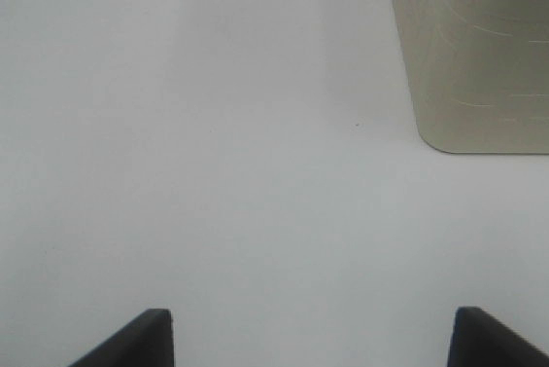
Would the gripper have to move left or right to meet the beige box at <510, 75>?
For the beige box at <510, 75>, it's right.

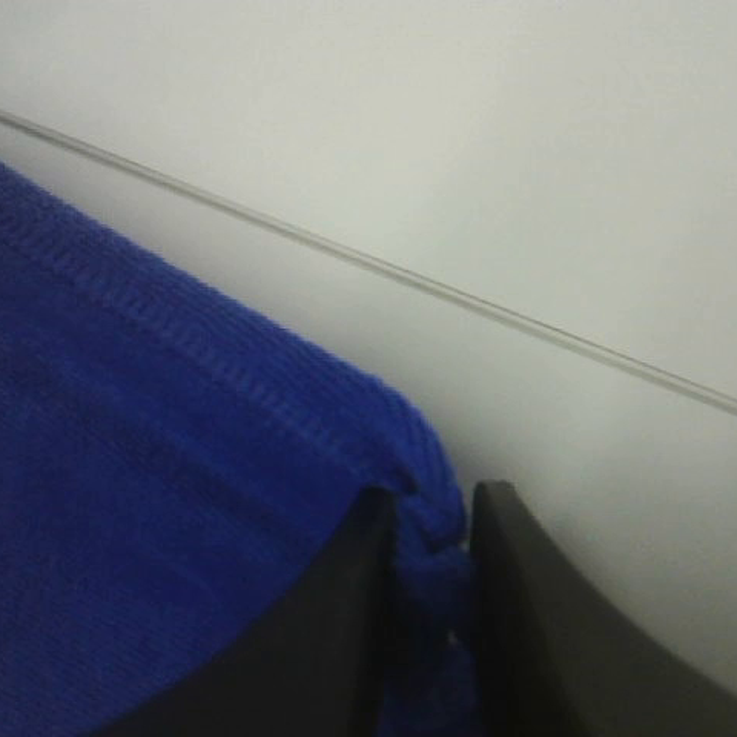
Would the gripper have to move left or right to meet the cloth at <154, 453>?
For the cloth at <154, 453>, it's left.

